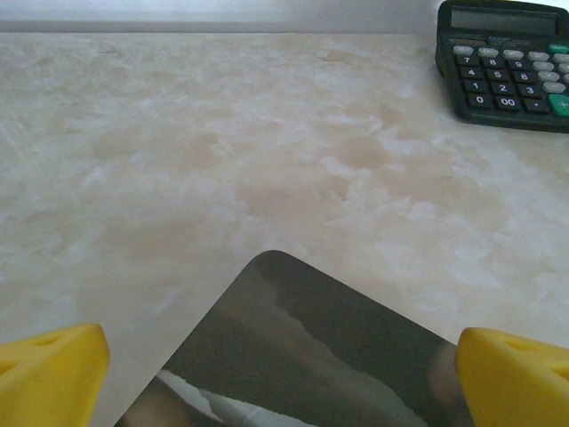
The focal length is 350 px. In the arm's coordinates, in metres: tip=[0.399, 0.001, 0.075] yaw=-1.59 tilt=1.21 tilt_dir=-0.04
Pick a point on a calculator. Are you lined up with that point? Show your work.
Calculator: at (505, 60)
Going straight down, the gripper lands at: (272, 401)
Offset right in the picture ≈ 0.195 m
Offset up in the picture ≈ 0.266 m
Picture right, in the arm's axes = (cos(yaw), sin(yaw)) = (cos(-1.59), sin(-1.59)) = (-0.019, -1.000)
Picture up, in the arm's axes = (-sin(yaw), cos(yaw)) = (1.000, -0.019)
Move = offset right × picture right + offset up × picture up = 0.195 × (-0.019, -1.000) + 0.266 × (1.000, -0.019) = (0.262, -0.200) m
New position = tip + move = (0.399, 0.001) + (0.262, -0.200) = (0.661, -0.199) m
Length of the move = √(0.262² + (-0.200)²) = 0.330 m
Lined up (within 0.02 m)? 0.330 ≥ 0.02, so no
